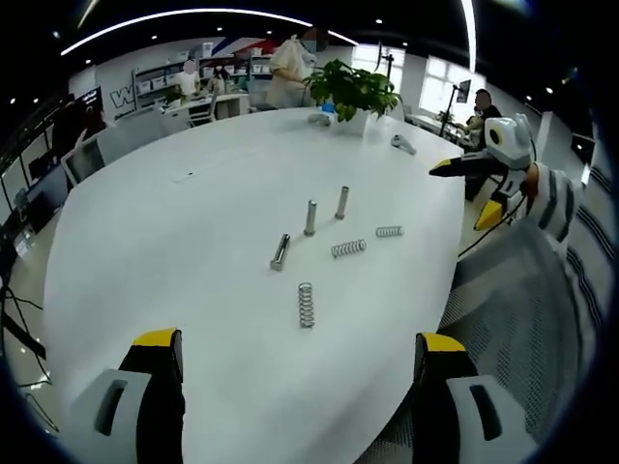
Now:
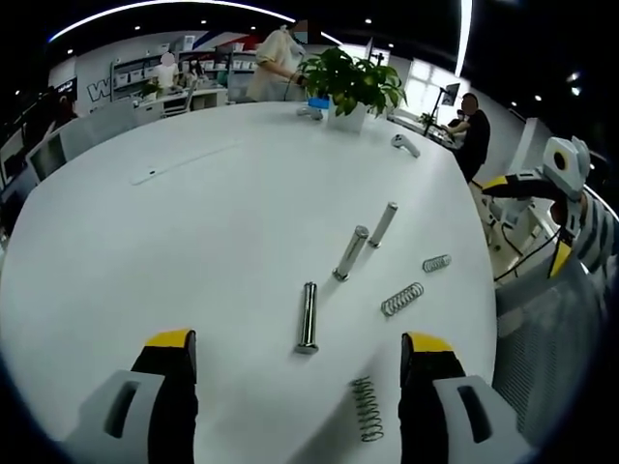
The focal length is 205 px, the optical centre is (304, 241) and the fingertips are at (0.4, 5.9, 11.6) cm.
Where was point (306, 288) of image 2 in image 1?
[283, 237]
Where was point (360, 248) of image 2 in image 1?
[315, 213]
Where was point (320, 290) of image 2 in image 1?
[293, 240]
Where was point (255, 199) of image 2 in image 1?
[266, 191]
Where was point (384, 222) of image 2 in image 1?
[343, 199]
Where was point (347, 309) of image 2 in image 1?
[308, 251]
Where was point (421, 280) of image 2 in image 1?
[368, 239]
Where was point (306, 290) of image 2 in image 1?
[282, 238]
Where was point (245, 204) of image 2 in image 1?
[258, 194]
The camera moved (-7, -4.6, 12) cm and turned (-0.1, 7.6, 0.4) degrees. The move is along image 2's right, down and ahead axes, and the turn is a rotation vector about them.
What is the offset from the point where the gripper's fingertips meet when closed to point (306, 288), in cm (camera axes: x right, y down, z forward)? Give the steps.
In image 1: (283, 237)
Lens distortion: small
With the camera's turn undone = (283, 237) rotated by (0.1, -7.6, -0.4) degrees = (255, 237)
Disparity in x = 255 - 306 = -51 px
Pixels from centre = 255 - 304 = -49 px
Depth = (focal length · move right - pixels from centre · move ahead) / disparity = (205 · (-7) - (-49) · 12) / (-51) = (-1435 - (-588)) / (-51) = -847 / (-51) = 16.6 cm
Right of the camera = (x - centre x) · depth / focal length = (306 - 304) · 16.6 / 205 = 0.2 cm
Down from the camera = (y - centre y) · depth / focal length = (288 - 241) · 16.6 / 205 = 3.8 cm
From the fingertips = (right, down, depth) - fingertips = (0.2, 3.8, 16.6) - (0.4, 5.9, 11.6) = (-0.2, -2.1, 5.0) cm
Between the fingers? no
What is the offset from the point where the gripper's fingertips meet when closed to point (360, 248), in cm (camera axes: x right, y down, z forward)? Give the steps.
In image 1: (315, 213)
Lens distortion: small
With the camera's turn undone = (315, 213) rotated by (0.1, -7.6, -0.4) degrees = (288, 213)
Disparity in x = 288 - 360 = -72 px
Pixels from centre = 288 - 304 = -16 px
Depth = (focal length · move right - pixels from centre · move ahead) / disparity = (205 · (-7) - (-16) · 12) / (-72) = (-1435 - (-192)) / (-72) = -1243 / (-72) = 17.3 cm
Right of the camera ≈ 4.9 cm
Down from the camera ≈ 0.7 cm
From the fingertips = (right, down, depth) - fingertips = (4.9, 0.7, 17.3) - (0.4, 5.9, 11.6) = (4.5, -5.2, 5.7) cm
Between the fingers? no
